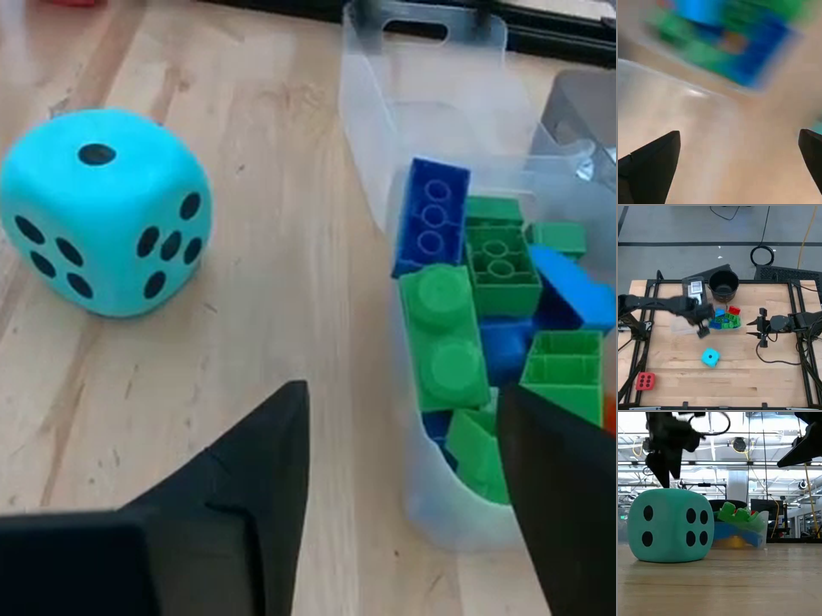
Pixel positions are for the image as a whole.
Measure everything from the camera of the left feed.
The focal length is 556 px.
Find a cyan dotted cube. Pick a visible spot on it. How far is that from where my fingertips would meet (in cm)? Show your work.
Where the fingertips would meet: pixel (409, 408), depth ≈ 10.9 cm
Cyan dotted cube: pixel (101, 216), depth ≈ 25.3 cm
Ahead = object depth - fingertip depth = 25.3 - 10.9 = 14.4 cm
Right of the fingertips ≈ -12.7 cm
Down from the fingertips ≈ -6.3 cm
Distance = √(ahead² + right² + down²) = √(14.4² + (-12.7)² + (-6.3)²) = 20.2 cm
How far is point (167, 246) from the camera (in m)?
0.29
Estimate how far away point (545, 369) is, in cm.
24.6
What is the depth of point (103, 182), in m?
0.26
